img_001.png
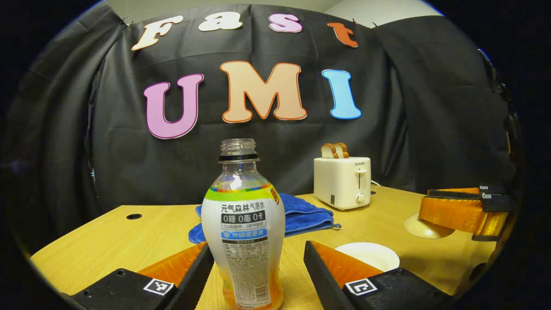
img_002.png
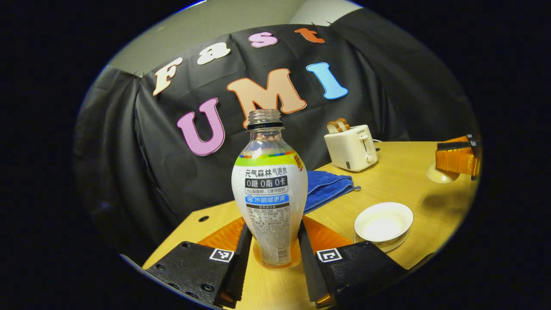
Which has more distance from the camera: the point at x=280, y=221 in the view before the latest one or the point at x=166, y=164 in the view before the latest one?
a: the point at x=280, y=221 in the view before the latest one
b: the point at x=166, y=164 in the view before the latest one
b

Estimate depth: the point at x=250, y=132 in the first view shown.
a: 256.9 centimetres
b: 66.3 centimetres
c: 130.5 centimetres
b

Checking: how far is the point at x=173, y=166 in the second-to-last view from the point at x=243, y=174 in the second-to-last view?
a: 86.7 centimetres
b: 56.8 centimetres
b

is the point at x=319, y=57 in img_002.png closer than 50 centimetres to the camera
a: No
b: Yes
a

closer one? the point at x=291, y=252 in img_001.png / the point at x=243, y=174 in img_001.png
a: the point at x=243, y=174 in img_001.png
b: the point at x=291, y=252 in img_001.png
a

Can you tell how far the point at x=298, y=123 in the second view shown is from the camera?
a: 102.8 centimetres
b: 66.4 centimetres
b

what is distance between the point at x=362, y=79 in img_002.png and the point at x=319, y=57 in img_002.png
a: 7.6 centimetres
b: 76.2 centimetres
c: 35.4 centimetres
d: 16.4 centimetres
c

